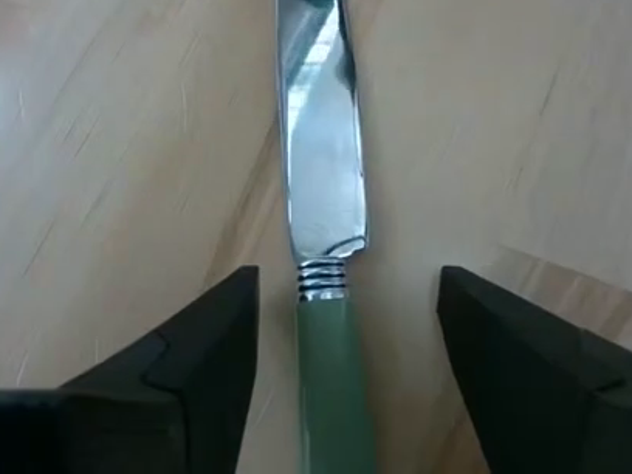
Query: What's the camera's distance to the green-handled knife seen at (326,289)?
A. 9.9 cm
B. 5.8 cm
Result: A
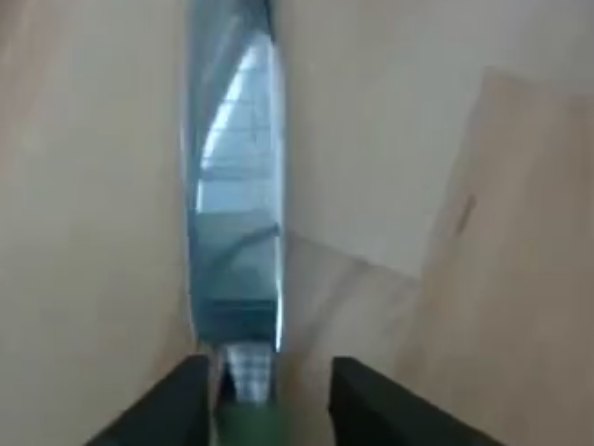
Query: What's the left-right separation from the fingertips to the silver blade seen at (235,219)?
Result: 0.7 cm left
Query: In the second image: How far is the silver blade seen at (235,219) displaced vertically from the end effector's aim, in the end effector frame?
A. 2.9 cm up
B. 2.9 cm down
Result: A
